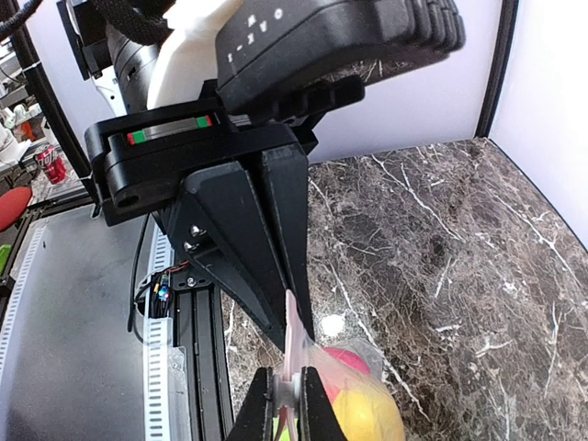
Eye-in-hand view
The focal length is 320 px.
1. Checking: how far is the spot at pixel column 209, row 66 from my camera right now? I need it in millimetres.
92 millimetres.
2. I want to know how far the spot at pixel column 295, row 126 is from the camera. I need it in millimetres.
143 millimetres.
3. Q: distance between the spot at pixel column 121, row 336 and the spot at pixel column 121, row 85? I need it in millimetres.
432 millimetres.
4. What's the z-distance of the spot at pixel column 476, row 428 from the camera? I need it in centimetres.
29.3 centimetres.
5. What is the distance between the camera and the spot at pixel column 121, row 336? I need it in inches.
17.0 inches.
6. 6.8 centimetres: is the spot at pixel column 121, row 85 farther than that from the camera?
Yes.
